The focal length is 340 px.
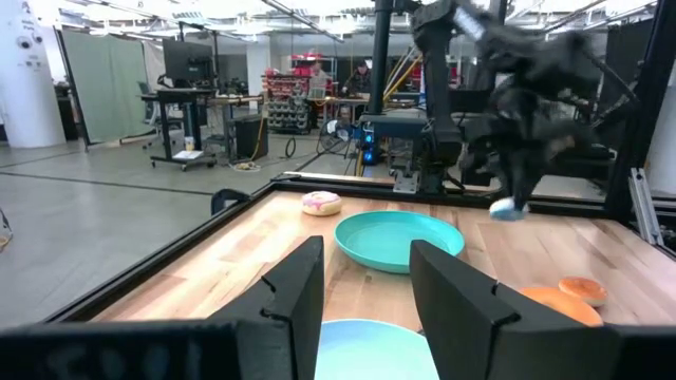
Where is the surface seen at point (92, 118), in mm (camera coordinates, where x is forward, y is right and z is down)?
(3530, -2593, -778)

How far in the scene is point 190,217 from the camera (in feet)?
7.017

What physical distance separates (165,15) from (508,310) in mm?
5152

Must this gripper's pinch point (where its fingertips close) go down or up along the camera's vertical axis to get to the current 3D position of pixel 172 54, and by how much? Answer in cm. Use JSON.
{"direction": "up", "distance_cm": 134.9}

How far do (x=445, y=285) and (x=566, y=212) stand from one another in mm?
672

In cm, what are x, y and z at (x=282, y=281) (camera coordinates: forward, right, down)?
(7.5, -1.3, 1.9)

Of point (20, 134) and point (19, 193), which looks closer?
point (19, 193)

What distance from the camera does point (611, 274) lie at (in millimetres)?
442

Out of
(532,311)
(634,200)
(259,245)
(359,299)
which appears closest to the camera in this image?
(532,311)

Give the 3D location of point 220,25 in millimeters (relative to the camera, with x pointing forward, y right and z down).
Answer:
(4212, -1498, -2078)

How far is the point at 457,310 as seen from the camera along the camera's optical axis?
2.97 inches

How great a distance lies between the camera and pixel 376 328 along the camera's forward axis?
0.956ft

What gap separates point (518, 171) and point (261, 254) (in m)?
0.361

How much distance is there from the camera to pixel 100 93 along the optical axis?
11.866ft

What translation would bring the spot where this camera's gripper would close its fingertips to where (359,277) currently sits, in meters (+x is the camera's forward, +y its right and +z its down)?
(0.301, 0.012, 0.082)

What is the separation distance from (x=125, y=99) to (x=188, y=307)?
14.398 ft

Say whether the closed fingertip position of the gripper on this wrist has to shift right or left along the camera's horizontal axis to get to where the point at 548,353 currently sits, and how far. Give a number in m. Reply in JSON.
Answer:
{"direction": "right", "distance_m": 0.020}

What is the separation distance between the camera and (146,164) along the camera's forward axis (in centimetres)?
311.1

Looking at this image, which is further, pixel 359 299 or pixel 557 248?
pixel 557 248

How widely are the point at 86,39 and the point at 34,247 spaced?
270.4 centimetres

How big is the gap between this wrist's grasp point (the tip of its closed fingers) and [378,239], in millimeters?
403

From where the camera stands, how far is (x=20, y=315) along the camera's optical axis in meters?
1.355

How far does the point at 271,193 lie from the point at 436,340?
61.3cm

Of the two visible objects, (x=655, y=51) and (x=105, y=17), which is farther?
(x=105, y=17)

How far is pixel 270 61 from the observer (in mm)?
4314

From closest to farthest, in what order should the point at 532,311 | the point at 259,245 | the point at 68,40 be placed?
the point at 532,311, the point at 259,245, the point at 68,40

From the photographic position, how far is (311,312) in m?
0.076
